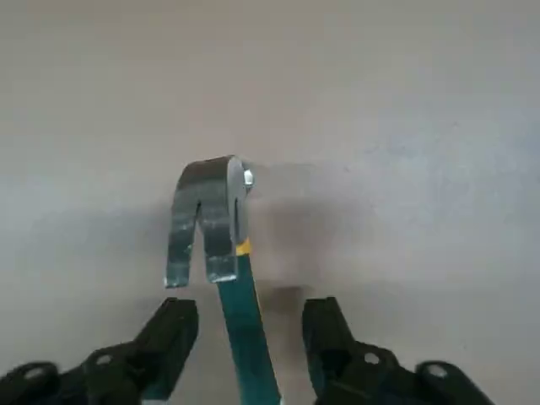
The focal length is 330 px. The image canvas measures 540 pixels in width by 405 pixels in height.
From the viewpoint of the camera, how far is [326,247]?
194 millimetres

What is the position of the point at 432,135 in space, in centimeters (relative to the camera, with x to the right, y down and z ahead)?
(9.3, -4.1, 19.0)

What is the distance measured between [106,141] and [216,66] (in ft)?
0.275

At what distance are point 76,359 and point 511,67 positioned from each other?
0.319 meters

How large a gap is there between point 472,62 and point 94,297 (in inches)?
10.64

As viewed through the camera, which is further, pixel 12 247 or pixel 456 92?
pixel 12 247

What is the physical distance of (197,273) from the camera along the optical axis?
19.8cm

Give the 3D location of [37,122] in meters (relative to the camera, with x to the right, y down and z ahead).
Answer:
(-0.152, -0.054, 0.209)

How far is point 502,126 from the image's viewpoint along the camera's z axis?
0.187 meters

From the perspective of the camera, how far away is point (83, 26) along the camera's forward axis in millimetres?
207

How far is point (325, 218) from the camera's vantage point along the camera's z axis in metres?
0.194

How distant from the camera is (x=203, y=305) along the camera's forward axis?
19.8cm

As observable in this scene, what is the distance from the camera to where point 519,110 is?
0.186m

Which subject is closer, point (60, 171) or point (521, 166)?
point (521, 166)

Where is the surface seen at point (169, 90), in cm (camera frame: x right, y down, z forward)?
(-6.4, -7.2, 20.2)

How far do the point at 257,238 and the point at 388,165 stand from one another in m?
0.089

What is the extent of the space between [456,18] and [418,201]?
10.9 centimetres

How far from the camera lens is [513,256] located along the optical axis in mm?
186

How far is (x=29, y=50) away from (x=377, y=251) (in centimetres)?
25.4

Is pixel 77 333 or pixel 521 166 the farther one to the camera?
pixel 77 333

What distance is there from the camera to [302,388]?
0.195 meters
